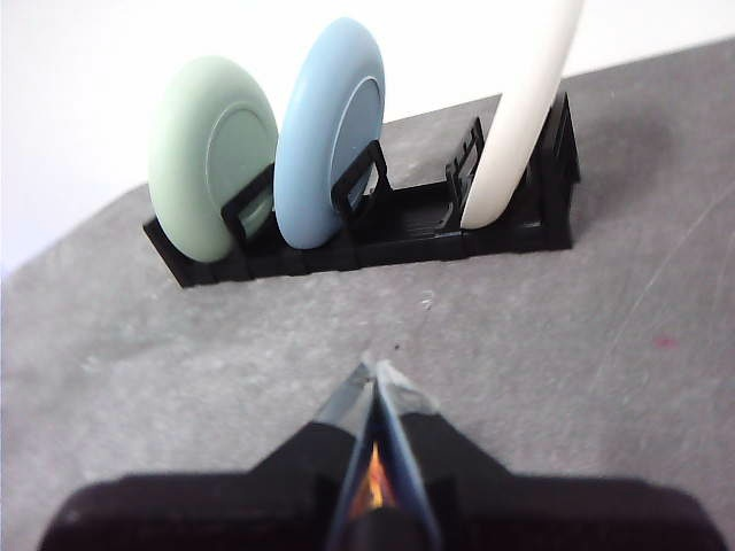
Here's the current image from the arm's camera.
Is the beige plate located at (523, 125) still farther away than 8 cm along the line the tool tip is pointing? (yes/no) yes
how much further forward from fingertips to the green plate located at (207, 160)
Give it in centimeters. 33.6 cm
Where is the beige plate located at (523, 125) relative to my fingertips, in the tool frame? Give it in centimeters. right by 8.8 cm, up by 4.3 cm and forward by 20.6 cm
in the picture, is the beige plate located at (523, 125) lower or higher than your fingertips higher
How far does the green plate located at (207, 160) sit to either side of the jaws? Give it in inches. left by 5.7 in
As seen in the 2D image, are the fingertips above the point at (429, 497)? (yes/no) yes
